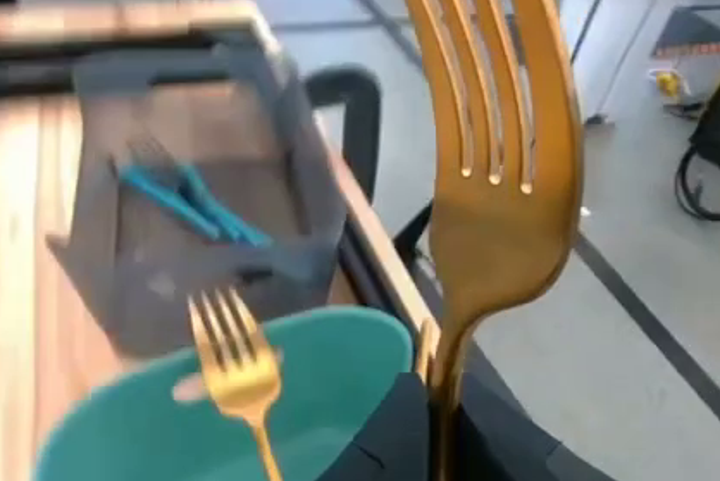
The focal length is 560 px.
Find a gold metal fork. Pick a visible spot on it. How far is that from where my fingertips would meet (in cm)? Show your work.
Where the fingertips would meet: pixel (445, 394), depth ≈ 10.9 cm
Gold metal fork: pixel (240, 364), depth ≈ 21.8 cm
Ahead = object depth − fingertip depth = 21.8 − 10.9 = 10.9 cm
Right of the fingertips ≈ -6.9 cm
Down from the fingertips ≈ 0.7 cm
Straight-line distance = √(ahead² + right² + down²) = √(10.9² + (-6.9)² + 0.7²) = 12.9 cm
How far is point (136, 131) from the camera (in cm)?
40.9
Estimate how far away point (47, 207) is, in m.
0.38
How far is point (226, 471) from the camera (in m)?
0.26
